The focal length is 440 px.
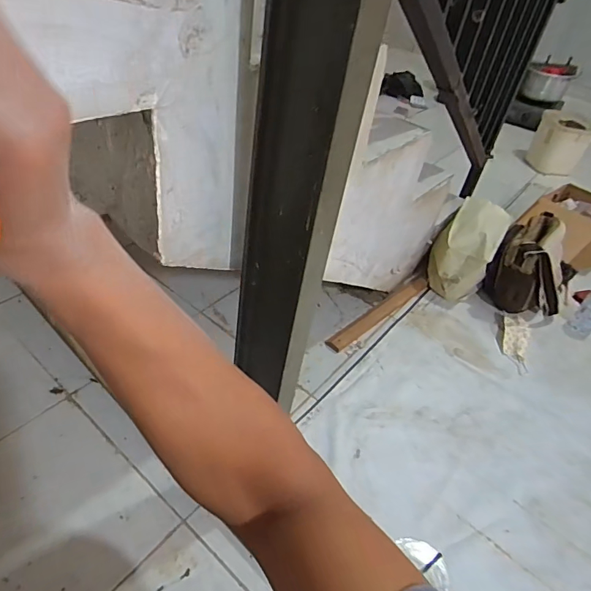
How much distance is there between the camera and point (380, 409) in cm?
108.9

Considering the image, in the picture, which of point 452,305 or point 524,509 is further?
point 452,305

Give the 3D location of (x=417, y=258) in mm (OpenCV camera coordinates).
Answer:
(388, -120, 1440)

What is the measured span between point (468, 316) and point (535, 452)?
42.4 cm

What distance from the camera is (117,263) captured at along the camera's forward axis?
23.5 centimetres

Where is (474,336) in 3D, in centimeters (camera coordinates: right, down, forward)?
(51.3, 11.6, 130.6)

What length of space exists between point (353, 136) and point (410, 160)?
1.704ft

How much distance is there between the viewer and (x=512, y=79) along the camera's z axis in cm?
120.9

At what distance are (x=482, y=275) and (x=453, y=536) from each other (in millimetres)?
781

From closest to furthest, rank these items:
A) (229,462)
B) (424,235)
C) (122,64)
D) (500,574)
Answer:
(229,462) < (122,64) < (500,574) < (424,235)

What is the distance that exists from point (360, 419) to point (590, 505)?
0.487m

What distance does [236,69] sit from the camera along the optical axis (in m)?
0.426

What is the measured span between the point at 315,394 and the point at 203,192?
0.752 m

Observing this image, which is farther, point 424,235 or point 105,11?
point 424,235

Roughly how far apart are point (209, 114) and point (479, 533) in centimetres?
91.1

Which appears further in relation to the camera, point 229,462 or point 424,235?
point 424,235

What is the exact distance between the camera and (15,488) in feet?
2.712

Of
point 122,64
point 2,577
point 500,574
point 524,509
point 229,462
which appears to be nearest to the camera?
point 229,462

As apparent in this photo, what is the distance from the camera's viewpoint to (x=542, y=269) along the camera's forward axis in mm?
1293

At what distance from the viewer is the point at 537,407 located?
113.1cm

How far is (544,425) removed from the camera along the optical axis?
1089 mm

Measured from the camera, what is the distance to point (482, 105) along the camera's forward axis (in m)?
1.133

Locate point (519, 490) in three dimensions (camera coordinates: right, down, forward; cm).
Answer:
(47.2, 41.1, 97.7)
